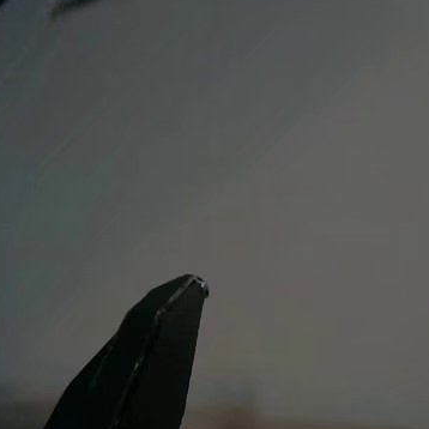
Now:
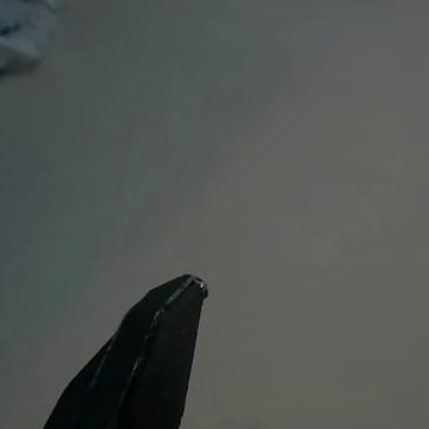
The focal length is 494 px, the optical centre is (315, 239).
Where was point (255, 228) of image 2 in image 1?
[343, 181]
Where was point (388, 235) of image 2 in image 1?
out of view
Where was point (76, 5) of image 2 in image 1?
out of view
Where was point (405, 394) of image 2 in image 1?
out of view
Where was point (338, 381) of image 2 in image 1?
[412, 347]
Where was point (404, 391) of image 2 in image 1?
out of view
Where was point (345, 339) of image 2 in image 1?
[424, 307]
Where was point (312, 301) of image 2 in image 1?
[394, 263]
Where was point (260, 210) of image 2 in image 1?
[350, 164]
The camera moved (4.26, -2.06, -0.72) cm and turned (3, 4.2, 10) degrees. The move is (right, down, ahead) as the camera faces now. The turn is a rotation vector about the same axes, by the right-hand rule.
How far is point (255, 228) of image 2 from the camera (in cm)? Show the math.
Same point in image 1: (343, 181)
Lens distortion: small
Corrected for the turn = (343, 181) rotated by (-3, -4.2, -10) degrees = (299, 206)
Disparity in x = 299 - 255 = 44 px
Pixels from centre = 299 - 315 = -16 px
Depth = (focal length * move right - pixels from centre * move ahead) / disparity = (494 * 4.26 - (-16) * (-0.72)) / 44 = (2104.44 - 11.52) / 44 = 2092.92 / 44 = 47.6 cm
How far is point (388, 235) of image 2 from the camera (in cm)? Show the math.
Same point in image 1: out of view, so can't triangulate
Estimated depth ≈ 45.5 cm
